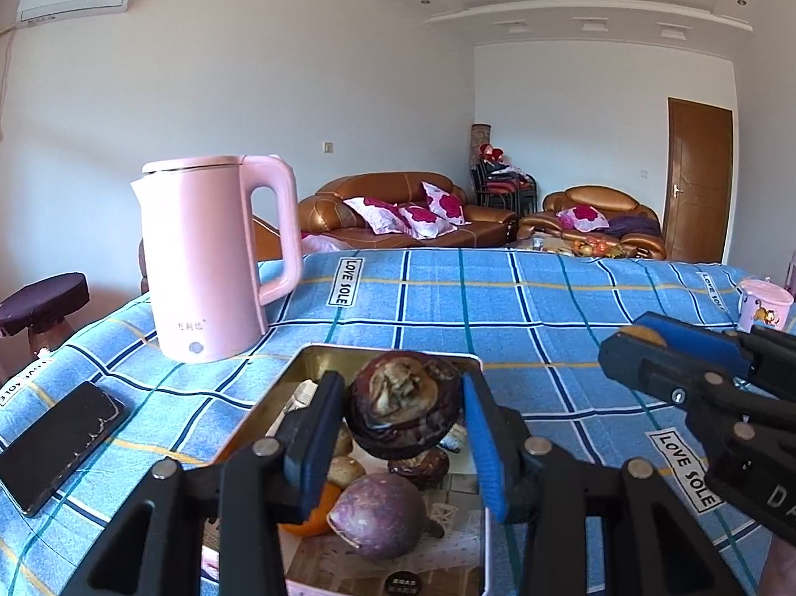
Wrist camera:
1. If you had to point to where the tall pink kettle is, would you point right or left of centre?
Left.
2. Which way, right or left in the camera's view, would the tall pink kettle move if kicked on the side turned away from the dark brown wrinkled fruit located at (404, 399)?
Right.
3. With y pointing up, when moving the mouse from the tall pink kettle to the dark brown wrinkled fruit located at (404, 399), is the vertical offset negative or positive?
Negative.
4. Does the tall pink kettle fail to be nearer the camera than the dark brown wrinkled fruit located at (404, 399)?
Yes.
